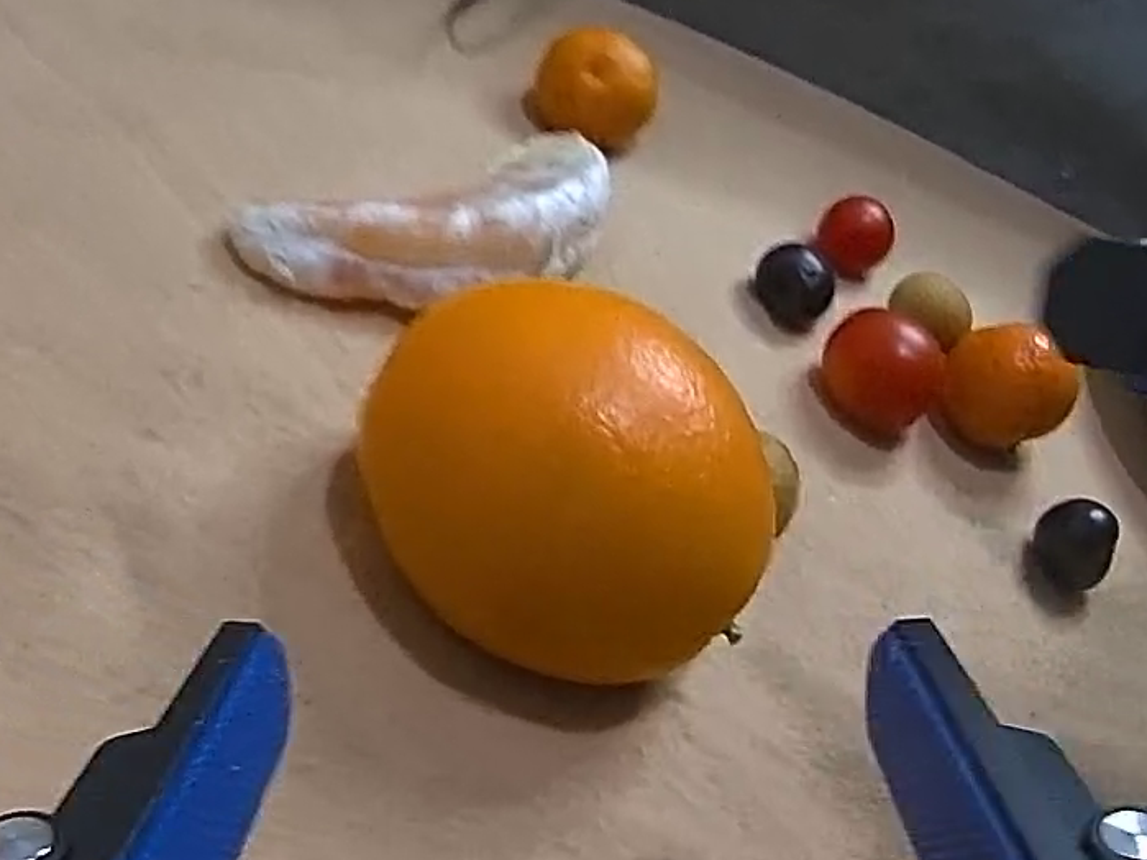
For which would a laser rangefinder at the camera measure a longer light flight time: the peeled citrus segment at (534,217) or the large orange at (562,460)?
the peeled citrus segment
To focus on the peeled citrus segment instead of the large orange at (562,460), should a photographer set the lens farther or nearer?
farther
